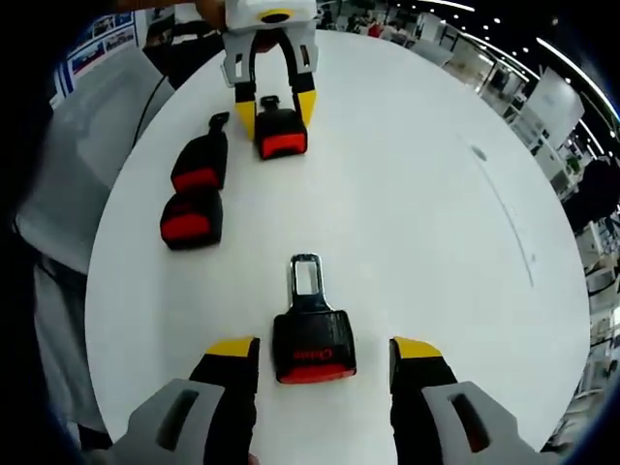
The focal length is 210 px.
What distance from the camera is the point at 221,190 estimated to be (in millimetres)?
184

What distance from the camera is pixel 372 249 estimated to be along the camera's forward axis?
0.568 feet

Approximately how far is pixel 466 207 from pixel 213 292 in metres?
0.292

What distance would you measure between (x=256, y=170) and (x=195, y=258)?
106mm

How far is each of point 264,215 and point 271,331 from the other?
0.098 m

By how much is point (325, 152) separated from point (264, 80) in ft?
0.842

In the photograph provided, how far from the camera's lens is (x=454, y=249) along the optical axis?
182 mm

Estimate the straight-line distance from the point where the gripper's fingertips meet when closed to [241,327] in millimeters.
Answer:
61

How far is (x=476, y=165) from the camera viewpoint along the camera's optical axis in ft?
0.849

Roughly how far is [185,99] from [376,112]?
14.48 inches

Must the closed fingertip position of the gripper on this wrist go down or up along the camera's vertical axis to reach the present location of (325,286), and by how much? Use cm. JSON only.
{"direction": "up", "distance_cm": 2.6}

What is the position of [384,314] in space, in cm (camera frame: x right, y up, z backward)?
(5.4, -5.9, -15.0)

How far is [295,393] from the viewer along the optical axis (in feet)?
0.390

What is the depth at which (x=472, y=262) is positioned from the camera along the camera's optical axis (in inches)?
7.00

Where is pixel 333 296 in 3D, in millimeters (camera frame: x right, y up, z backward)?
(13, -44, -153)

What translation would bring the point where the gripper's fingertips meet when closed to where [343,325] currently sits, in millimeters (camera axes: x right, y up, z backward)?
(12, 11, 12)

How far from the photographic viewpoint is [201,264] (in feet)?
0.503

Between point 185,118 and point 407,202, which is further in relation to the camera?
point 185,118

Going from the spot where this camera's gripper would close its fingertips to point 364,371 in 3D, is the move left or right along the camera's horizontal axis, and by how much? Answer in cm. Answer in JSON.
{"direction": "right", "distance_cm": 3.3}

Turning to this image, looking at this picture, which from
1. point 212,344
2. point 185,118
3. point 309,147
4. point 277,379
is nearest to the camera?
point 277,379

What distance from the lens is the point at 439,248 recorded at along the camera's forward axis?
18.0 centimetres

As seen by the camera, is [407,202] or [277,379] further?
[407,202]

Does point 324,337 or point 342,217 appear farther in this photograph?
point 342,217

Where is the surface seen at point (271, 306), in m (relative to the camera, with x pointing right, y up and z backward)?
(-0.033, -0.050, -0.146)

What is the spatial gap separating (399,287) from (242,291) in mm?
128

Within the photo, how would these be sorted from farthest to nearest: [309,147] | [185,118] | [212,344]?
[185,118], [309,147], [212,344]

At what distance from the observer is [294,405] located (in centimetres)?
11.4
